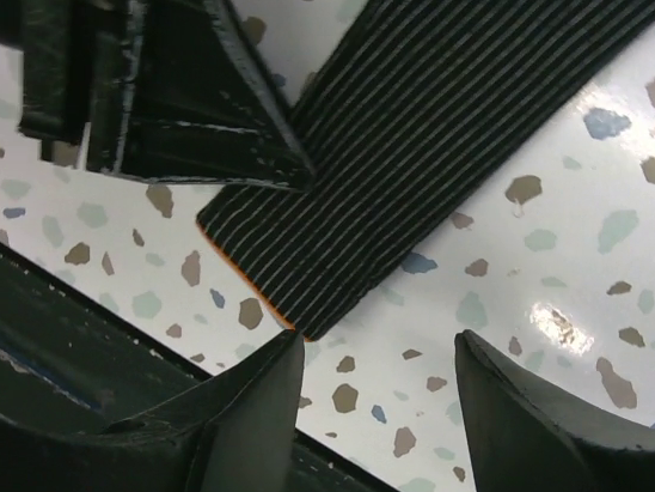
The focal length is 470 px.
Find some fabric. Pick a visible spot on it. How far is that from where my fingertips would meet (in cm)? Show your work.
Where the fingertips would meet: pixel (376, 339), depth ≈ 14.9 cm
Fabric: pixel (441, 78), depth ≈ 19.5 cm
Forward = object depth - fingertip depth = 19.5 - 14.9 = 4.6 cm
Right of the fingertips ≈ 2.7 cm
Down from the fingertips ≈ -10.3 cm
Straight-line distance = √(forward² + right² + down²) = √(4.6² + 2.7² + (-10.3)²) = 11.6 cm
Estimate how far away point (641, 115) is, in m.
0.194
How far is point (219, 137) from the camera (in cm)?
17.5
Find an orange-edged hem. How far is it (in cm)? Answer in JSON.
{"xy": [269, 305], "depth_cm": 21.5}
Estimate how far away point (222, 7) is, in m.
0.140
